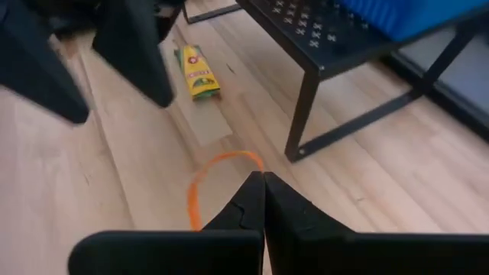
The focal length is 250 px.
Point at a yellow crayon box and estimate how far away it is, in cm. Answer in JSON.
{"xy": [201, 79], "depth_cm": 32.3}
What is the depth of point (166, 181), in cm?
26.2
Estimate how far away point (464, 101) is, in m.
0.301
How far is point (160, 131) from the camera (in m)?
0.297
